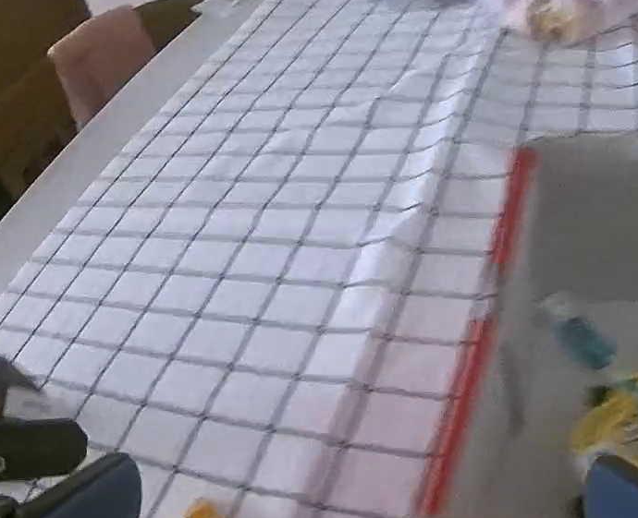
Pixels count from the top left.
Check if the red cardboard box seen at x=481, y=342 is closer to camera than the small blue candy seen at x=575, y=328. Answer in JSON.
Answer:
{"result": true}
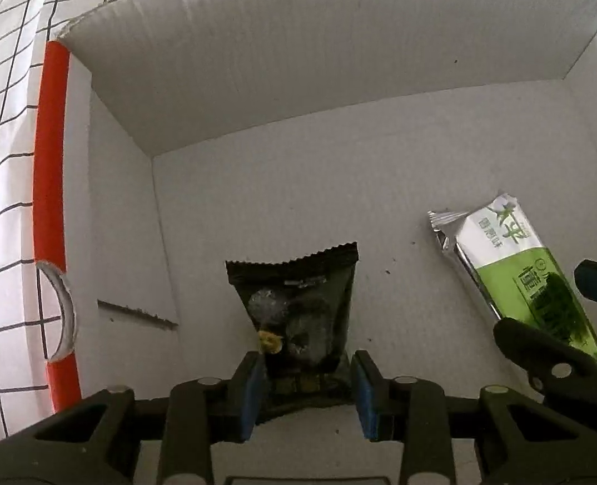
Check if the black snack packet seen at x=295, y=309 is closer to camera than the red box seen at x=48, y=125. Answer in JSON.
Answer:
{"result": false}
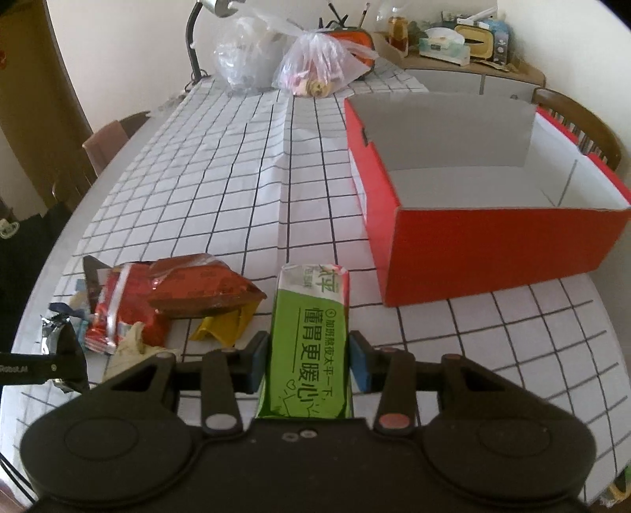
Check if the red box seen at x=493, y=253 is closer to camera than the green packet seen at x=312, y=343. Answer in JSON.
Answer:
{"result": false}
